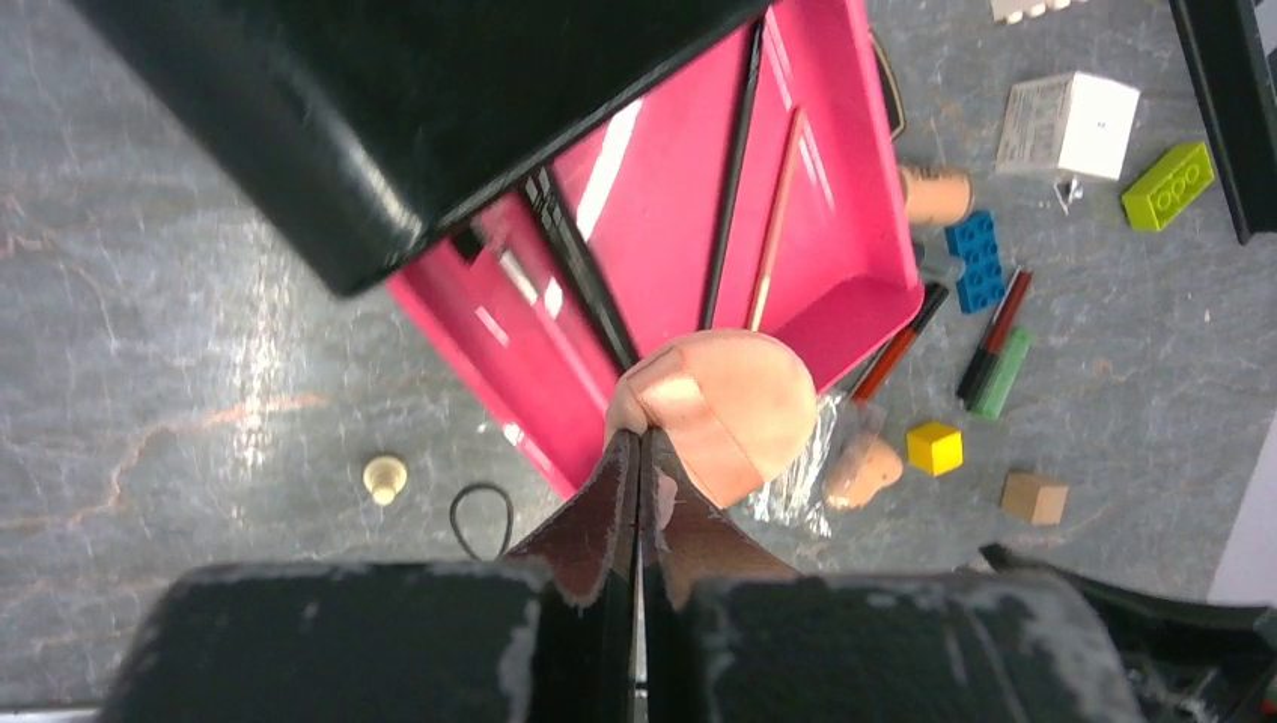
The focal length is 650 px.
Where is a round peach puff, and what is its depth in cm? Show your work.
Pixel: (725, 408)
Edge pixels: (639, 363), (799, 452)
Apparent size = √((799 - 639)² + (452 - 363)²) = 183 px
Actual size ≈ 4.4 cm
Depth = focal length · actual size / apparent size = 650 · 4.4 / 183 = 15.6 cm
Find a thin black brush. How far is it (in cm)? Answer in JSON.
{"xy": [734, 181], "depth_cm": 24.3}
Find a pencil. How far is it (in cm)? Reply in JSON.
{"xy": [777, 211], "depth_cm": 26.0}
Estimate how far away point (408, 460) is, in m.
0.346
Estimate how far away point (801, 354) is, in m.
0.271
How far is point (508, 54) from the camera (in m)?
0.151
